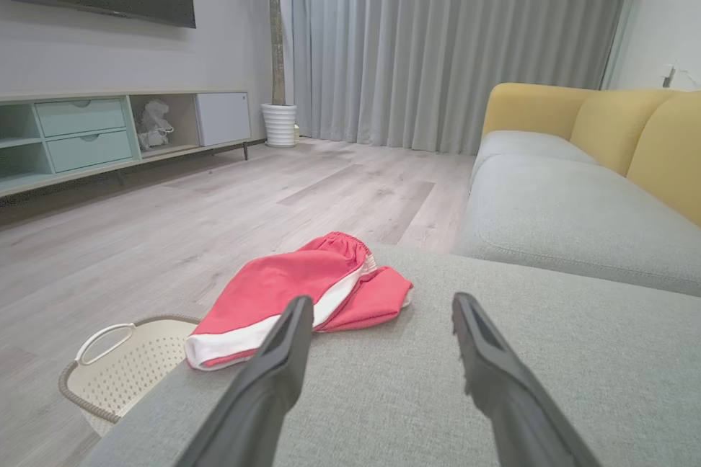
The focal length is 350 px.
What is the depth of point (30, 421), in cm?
64.1
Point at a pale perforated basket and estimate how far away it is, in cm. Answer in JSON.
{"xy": [106, 380], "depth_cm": 63.4}
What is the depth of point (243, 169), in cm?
249.7
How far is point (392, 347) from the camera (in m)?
0.328
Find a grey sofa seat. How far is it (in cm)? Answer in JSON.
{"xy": [561, 217], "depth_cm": 75.3}
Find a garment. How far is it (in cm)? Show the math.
Position in the image: (330, 272)
Endpoints: (201, 321), (390, 268)
Apparent size = sqrt((390 - 201)^2 + (321 - 268)^2) = 196 px
Real size: about 21.0 cm
Depth = focal length * real size / apparent size = 350 * 21.0 / 196 = 37.5 cm
